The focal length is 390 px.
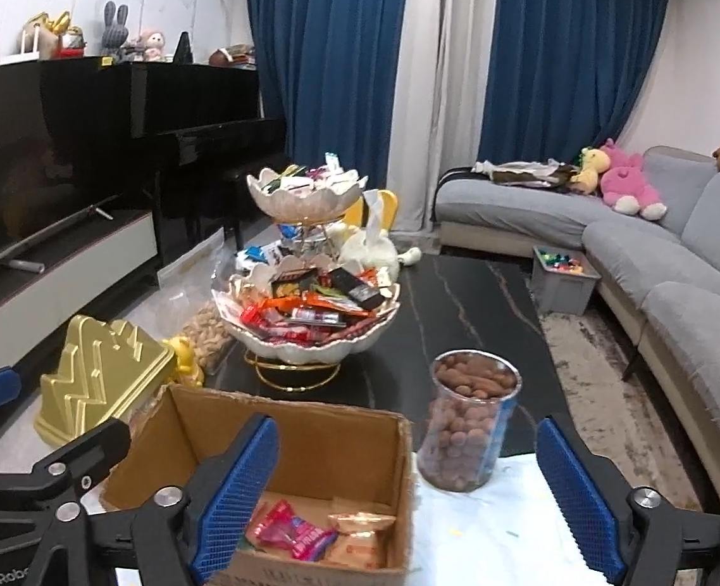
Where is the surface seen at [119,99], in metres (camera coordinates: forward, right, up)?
(1.395, -1.140, 0.888)

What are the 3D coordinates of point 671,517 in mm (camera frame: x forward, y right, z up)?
(55, 67, -50)

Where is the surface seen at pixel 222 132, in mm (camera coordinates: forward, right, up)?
(1810, -727, 821)

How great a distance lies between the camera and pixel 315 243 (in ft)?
3.07

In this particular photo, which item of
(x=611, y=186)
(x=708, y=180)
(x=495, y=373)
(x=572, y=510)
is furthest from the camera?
(x=611, y=186)

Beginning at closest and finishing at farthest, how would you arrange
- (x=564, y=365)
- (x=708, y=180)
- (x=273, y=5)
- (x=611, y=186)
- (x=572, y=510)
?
(x=572, y=510) < (x=564, y=365) < (x=708, y=180) < (x=611, y=186) < (x=273, y=5)

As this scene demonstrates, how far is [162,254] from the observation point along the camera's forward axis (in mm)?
1699

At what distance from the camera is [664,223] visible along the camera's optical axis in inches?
64.98

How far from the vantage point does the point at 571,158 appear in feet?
7.43

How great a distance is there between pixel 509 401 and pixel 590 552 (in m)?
0.31

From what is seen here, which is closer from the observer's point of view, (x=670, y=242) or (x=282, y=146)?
(x=670, y=242)

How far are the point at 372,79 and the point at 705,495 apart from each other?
267.3cm

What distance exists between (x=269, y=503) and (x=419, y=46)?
8.373 feet

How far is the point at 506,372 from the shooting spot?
40.2 cm

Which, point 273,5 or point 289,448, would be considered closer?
point 289,448

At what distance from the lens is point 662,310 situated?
89.2cm

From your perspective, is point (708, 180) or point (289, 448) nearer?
point (289, 448)

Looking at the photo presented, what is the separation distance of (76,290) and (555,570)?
1.59 metres

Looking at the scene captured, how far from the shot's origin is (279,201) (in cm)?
56.1

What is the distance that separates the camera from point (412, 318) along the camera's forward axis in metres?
0.76

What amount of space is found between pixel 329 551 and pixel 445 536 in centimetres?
12.4

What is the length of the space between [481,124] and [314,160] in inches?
45.22

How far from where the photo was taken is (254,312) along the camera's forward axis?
54.8cm
